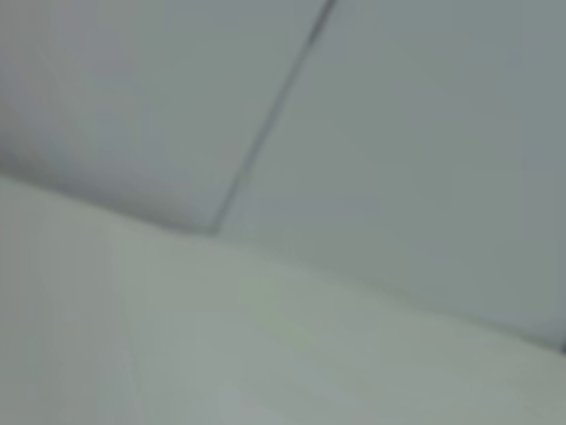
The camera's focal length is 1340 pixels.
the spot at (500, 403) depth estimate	0.939 m.
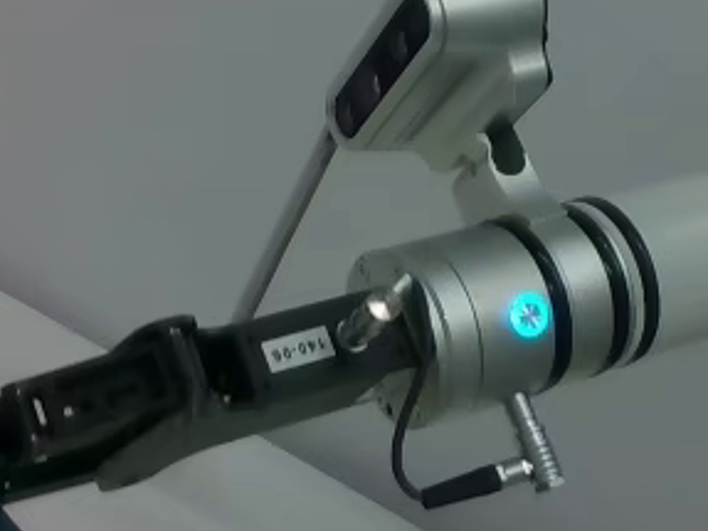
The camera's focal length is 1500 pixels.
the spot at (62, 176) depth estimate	0.839 m.
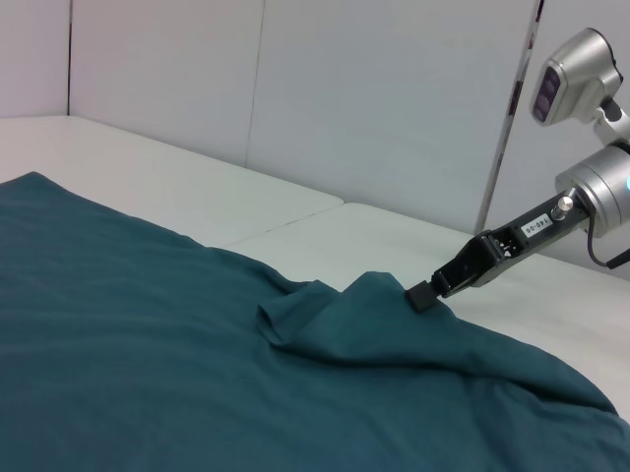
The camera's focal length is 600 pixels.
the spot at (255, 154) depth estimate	0.952 m.
